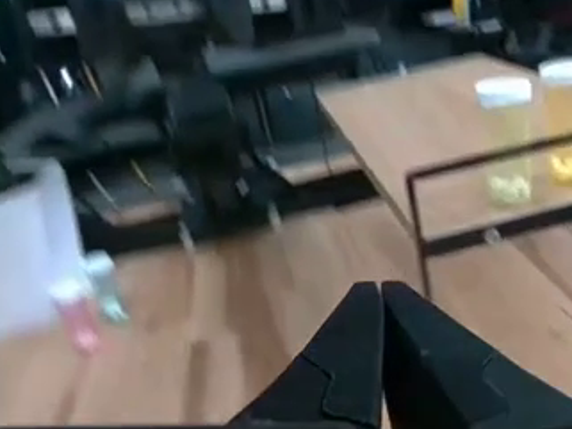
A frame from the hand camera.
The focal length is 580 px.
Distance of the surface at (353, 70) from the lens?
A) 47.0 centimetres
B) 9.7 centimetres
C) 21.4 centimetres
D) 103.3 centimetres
D
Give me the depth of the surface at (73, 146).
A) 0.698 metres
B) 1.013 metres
B
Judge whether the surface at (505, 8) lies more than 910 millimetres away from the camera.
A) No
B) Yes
B
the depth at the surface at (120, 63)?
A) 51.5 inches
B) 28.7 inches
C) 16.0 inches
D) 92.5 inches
C
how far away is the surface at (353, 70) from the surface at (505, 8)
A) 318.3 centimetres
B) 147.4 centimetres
B
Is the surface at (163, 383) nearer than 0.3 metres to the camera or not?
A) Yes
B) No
B
